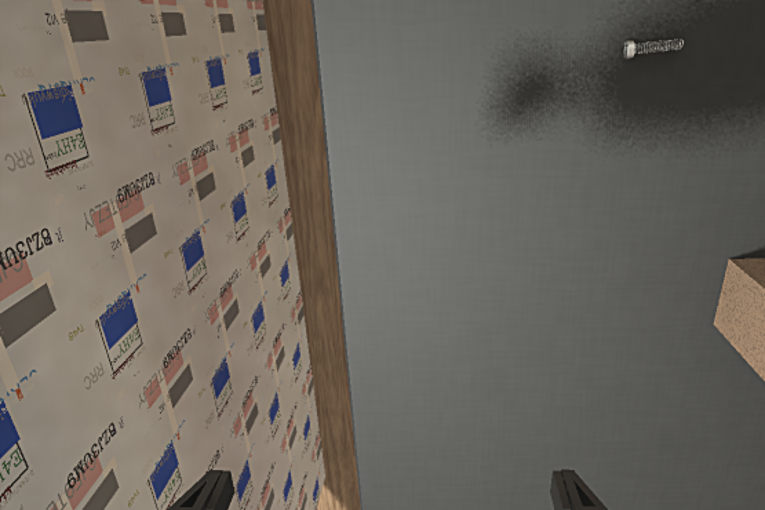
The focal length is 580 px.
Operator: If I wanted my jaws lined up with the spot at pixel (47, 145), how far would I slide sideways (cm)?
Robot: left 25.8cm
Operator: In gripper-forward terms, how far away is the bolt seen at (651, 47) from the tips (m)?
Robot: 0.247m
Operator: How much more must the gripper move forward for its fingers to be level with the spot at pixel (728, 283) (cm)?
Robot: 24.3cm
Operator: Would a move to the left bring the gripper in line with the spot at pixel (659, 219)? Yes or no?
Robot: no
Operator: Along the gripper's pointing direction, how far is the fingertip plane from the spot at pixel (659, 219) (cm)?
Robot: 25.2cm
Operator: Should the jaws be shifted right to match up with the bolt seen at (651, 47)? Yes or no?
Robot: yes
